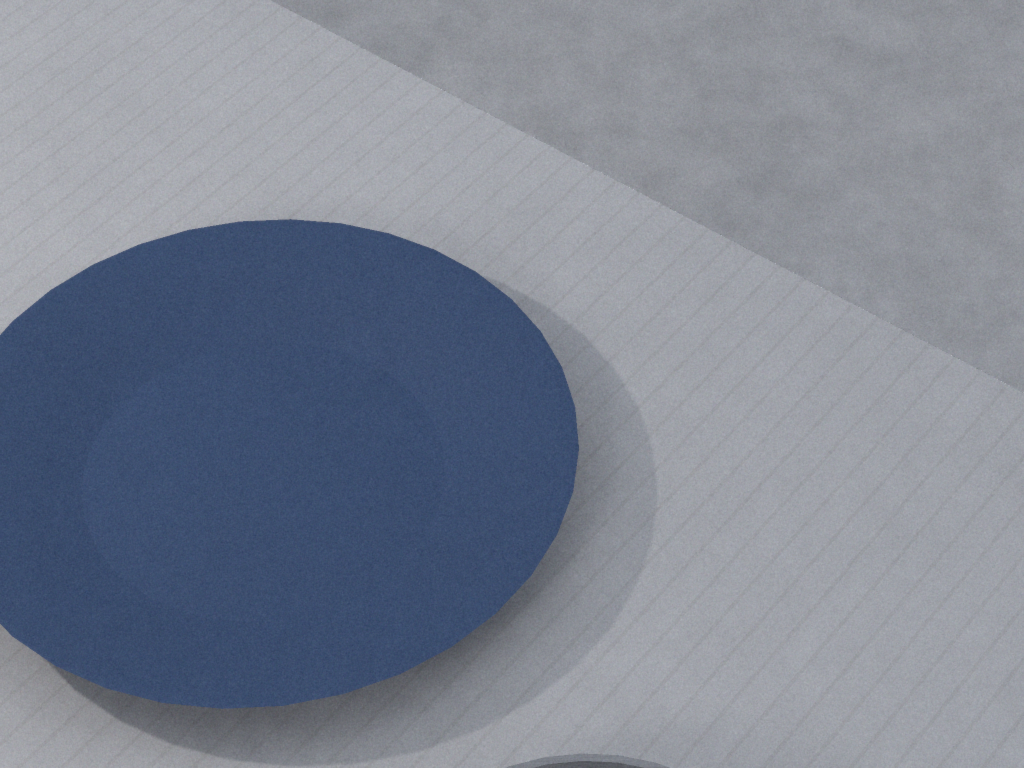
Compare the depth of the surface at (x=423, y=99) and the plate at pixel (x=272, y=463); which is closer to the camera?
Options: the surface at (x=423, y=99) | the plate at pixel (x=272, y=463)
the plate at pixel (x=272, y=463)
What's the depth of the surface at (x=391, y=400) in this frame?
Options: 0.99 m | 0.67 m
0.99 m
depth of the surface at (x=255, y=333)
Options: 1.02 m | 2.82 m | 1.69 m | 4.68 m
1.02 m
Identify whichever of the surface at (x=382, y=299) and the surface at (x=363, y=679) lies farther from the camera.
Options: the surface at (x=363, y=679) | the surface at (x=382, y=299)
the surface at (x=382, y=299)
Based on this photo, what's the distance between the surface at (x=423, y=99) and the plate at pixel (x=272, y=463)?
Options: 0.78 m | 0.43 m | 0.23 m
0.23 m
